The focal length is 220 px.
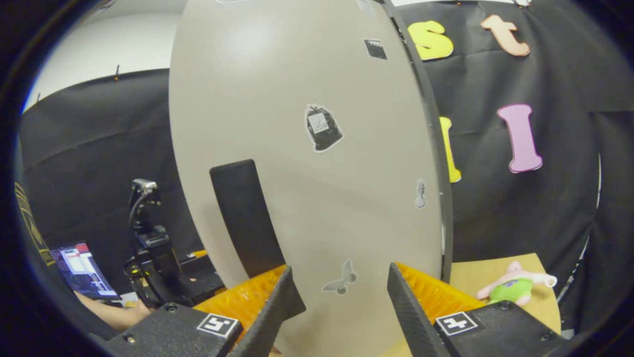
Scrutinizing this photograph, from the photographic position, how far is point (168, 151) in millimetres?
916

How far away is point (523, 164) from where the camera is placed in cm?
48.7

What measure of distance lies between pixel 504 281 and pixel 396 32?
2.354 feet

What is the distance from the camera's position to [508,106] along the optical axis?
48.5 centimetres

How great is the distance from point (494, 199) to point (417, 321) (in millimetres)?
758

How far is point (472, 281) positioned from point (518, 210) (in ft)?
1.100

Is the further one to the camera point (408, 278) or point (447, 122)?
point (447, 122)

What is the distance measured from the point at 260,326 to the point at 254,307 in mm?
17

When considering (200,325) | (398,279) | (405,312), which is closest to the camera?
(200,325)

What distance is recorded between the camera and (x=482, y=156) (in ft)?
1.902

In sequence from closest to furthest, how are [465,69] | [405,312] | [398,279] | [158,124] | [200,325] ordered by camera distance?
[200,325]
[405,312]
[398,279]
[465,69]
[158,124]

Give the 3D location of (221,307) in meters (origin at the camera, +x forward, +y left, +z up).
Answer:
(0.082, 0.049, -0.070)

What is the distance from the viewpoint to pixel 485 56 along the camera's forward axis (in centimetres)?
48.3

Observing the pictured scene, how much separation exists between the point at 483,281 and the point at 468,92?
721mm

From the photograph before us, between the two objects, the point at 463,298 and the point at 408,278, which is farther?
the point at 408,278

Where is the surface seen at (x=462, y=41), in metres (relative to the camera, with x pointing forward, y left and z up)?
(0.517, -0.525, 0.597)

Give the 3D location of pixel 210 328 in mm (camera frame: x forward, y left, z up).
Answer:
(58, 44, -65)

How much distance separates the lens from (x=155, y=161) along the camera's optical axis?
3.007 ft

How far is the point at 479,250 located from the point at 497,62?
811mm

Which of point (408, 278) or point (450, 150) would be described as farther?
point (450, 150)

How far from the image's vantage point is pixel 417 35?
61.4cm

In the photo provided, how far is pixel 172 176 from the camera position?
3.046 feet

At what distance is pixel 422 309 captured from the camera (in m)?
0.074
